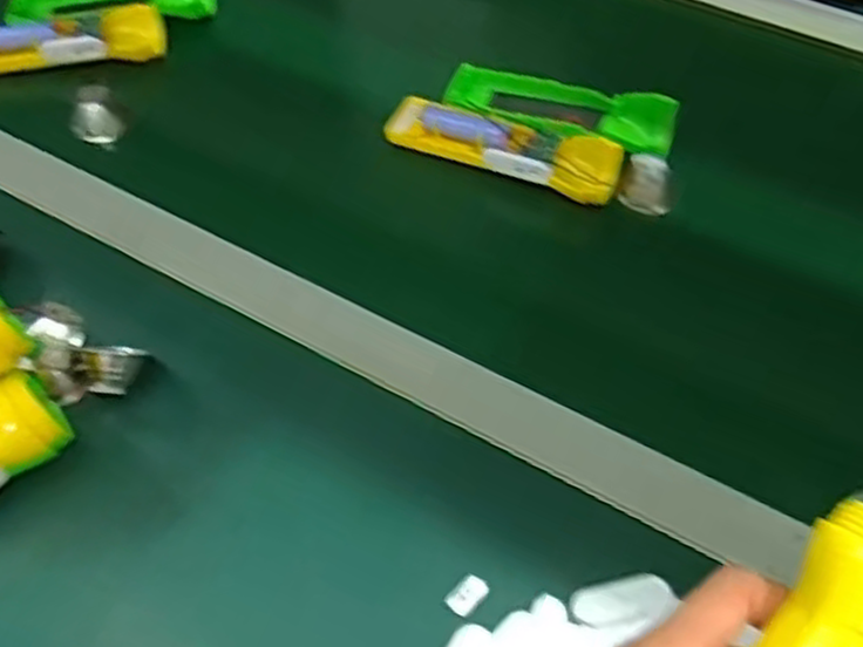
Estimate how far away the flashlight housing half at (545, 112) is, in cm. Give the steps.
Endpoints: (443, 92), (675, 130)
True size ≈ 17.0 cm
Size in pixels = √((675 - 443)² + (130 - 92)²) = 235 px
Focal length ≈ 860 px
Distance = focal length · true size / size in pixels = 860 · 17.0 / 235 = 62.2 cm
